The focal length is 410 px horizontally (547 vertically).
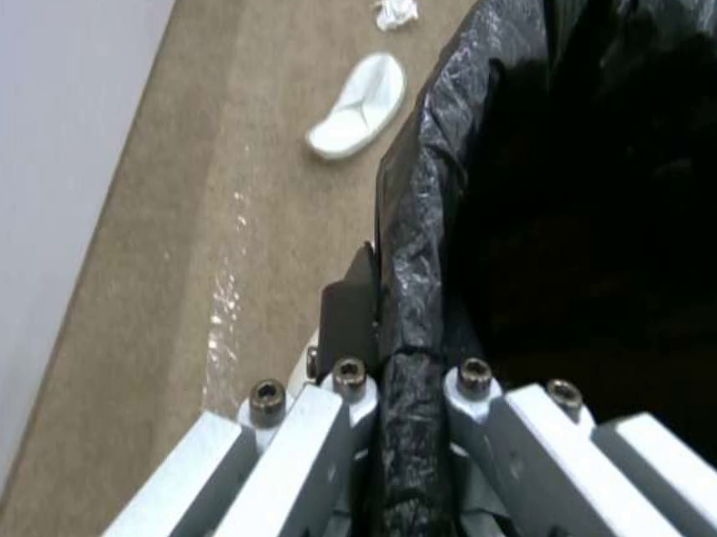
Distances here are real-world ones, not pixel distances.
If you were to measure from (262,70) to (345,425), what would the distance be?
2.630ft

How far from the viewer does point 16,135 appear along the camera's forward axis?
0.428 meters

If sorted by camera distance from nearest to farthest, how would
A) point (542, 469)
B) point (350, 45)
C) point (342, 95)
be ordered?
point (542, 469) < point (342, 95) < point (350, 45)

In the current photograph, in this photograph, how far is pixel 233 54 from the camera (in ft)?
2.680

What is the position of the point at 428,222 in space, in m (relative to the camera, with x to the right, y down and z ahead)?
(0.019, -0.009, 0.110)

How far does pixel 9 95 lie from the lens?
41.7 centimetres

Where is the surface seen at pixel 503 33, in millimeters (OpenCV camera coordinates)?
(45, -55, 129)

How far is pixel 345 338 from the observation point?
4.26 inches

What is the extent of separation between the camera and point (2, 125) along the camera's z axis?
409 mm

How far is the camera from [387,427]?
0.091 metres

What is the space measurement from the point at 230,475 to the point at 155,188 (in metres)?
0.651

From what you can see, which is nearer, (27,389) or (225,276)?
(27,389)

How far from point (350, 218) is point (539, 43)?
0.525m

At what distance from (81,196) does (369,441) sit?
60.2 centimetres

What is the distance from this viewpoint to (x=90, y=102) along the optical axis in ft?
1.854

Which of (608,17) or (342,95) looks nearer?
(608,17)

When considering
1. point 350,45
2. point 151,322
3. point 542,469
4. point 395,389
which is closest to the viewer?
point 542,469

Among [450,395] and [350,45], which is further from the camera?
[350,45]

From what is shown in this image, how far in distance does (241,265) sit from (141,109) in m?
0.326

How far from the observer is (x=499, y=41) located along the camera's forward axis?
0.128 meters

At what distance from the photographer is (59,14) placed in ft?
1.621

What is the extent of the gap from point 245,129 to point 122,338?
340mm

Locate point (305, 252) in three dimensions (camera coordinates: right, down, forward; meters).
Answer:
(-0.079, -0.018, 0.613)
